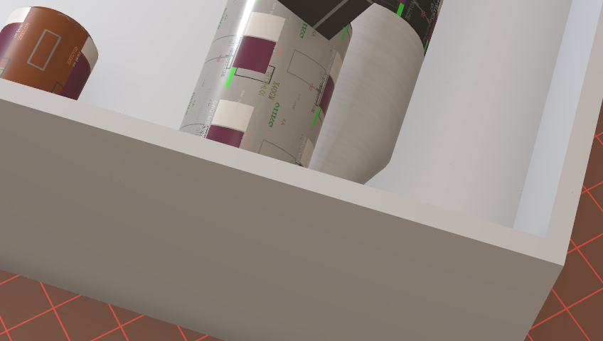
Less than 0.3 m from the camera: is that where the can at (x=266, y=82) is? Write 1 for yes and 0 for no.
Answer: 0
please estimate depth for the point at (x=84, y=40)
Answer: Roughly 0.741 m from the viewpoint.
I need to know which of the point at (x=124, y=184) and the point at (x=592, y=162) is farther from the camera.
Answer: The farther one is the point at (x=592, y=162).
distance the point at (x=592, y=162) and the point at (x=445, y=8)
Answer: roughly 0.154 m
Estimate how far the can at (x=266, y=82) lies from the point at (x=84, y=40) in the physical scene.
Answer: Close to 0.184 m.
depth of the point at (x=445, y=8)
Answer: I'd say 0.822 m.
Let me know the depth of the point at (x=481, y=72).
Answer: Estimated at 0.795 m.
